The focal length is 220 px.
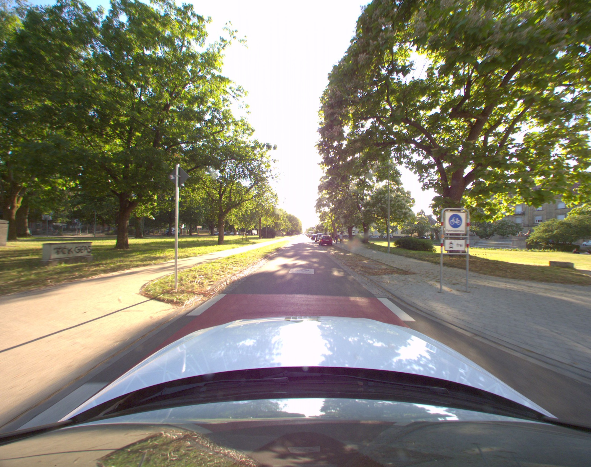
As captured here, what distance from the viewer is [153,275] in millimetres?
6992

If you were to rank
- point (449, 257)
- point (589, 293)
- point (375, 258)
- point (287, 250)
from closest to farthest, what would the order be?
1. point (589, 293)
2. point (449, 257)
3. point (375, 258)
4. point (287, 250)

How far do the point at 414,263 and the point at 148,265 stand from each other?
487 inches

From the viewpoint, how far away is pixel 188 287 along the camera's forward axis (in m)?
5.74

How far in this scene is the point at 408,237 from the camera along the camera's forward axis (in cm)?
2161

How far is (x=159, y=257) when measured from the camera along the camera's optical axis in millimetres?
10813

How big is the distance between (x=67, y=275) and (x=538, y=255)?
44.9 meters

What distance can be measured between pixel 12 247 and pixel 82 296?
15.4 metres

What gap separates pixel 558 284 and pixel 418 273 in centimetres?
366

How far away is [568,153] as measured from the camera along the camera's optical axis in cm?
1024

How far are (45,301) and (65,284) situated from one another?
146 cm

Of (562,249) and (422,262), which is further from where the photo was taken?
(562,249)

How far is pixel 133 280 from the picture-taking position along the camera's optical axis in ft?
20.1

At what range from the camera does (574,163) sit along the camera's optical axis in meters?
9.80

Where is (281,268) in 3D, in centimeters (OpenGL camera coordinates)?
(-81, -158, -989)

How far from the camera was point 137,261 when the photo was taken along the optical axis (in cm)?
929

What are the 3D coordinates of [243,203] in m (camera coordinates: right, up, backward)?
(-5.80, 2.97, -22.96)

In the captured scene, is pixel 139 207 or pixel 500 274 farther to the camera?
pixel 139 207

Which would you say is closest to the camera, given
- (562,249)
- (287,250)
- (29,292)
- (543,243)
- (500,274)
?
(29,292)

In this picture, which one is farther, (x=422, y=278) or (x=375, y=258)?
(x=375, y=258)

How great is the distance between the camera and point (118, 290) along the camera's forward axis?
17.0ft

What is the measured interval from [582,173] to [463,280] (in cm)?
909

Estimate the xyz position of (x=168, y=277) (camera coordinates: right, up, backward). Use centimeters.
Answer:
(-402, -137, -675)
